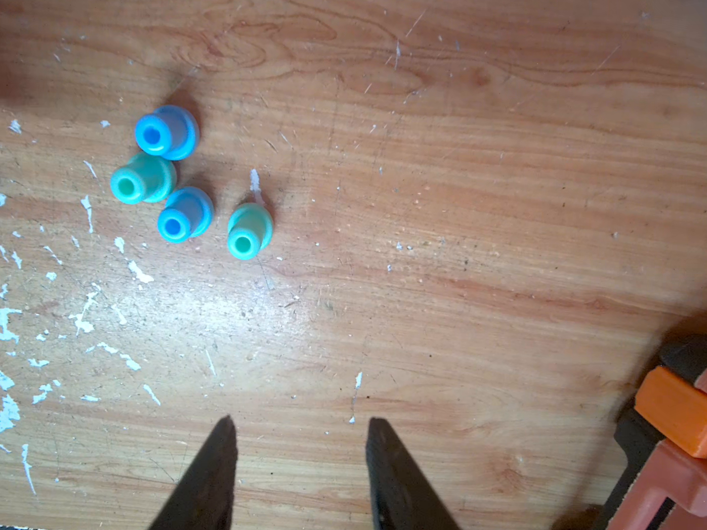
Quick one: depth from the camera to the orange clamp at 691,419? Close to 24.0 cm.
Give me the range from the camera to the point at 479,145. About 20.2 cm from the camera.
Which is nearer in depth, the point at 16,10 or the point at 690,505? I'd say the point at 16,10.
